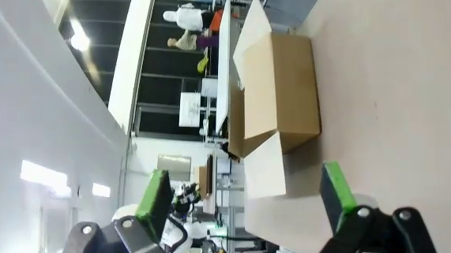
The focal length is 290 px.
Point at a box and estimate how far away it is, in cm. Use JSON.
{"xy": [276, 112], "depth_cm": 58.5}
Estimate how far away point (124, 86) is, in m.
5.243
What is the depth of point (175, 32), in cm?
575.3
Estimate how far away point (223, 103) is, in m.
2.261
